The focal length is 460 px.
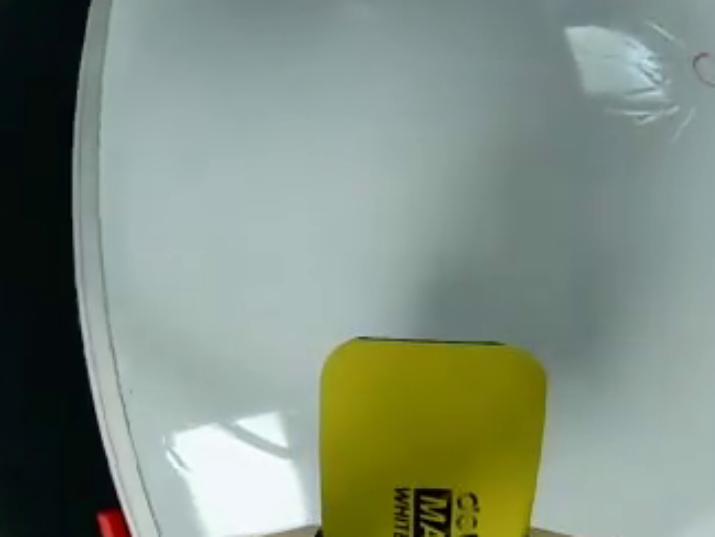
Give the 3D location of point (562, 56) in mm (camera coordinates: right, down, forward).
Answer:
(107, -121, 219)

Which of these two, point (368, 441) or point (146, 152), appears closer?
point (368, 441)

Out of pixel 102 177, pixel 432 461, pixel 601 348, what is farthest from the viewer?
pixel 102 177

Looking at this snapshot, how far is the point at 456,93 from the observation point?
0.216 meters

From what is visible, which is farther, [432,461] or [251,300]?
[251,300]

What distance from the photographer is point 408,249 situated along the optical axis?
20.5cm

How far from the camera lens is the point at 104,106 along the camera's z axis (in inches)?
8.79

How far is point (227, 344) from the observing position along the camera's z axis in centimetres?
20.2

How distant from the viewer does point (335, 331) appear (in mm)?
201

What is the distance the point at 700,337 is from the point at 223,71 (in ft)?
0.946

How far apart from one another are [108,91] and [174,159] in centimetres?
7.2

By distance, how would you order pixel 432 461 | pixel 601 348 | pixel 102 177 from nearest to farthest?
pixel 432 461 < pixel 601 348 < pixel 102 177

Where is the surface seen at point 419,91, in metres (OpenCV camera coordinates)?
(0.028, -0.088, 0.217)

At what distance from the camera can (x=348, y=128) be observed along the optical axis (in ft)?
0.705

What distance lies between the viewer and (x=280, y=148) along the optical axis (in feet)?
0.704

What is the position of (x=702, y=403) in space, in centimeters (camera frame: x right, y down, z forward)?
(18.3, 6.7, 18.9)

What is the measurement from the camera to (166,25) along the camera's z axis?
230 millimetres

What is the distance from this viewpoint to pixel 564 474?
0.614 feet

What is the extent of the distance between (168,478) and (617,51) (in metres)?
0.332

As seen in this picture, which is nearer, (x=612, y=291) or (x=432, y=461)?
(x=432, y=461)

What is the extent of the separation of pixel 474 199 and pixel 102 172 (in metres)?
0.191

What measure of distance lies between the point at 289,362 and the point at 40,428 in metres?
0.154

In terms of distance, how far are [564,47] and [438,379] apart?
0.221 m
